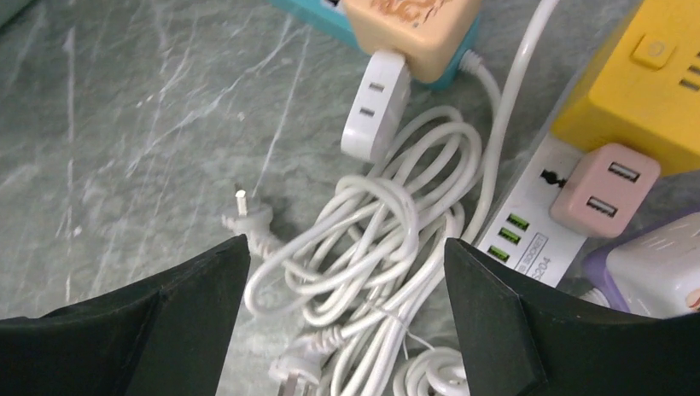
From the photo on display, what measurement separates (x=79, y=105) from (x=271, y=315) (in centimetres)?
25.5

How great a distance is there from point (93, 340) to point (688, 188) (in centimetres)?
29.7

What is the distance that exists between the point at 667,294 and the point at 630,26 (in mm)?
112

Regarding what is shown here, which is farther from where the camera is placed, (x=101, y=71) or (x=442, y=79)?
(x=101, y=71)

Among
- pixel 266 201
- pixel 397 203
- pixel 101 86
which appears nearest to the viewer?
pixel 397 203

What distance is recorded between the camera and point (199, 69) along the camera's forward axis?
0.297m

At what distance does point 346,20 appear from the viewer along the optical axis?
0.238 metres

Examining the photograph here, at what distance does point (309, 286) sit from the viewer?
240 mm

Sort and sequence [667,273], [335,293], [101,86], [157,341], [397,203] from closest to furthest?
[157,341]
[667,273]
[397,203]
[335,293]
[101,86]

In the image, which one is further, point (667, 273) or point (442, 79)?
point (442, 79)

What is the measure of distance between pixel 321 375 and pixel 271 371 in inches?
1.41

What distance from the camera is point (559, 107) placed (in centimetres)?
23.5

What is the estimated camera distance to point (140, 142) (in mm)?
308

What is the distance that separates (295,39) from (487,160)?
16.9 cm

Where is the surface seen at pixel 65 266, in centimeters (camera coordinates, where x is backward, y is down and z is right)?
(-32.4, 5.9, -24.6)

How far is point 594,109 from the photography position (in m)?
0.155

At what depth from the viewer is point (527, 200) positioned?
0.212m

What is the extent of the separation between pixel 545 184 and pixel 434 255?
7.6 cm

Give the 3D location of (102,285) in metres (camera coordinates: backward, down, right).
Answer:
(-0.314, 0.074, -0.208)

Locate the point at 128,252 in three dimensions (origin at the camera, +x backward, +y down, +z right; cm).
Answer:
(-30.9, 4.5, -18.3)

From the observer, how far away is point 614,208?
161 millimetres

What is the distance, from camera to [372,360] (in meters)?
0.233
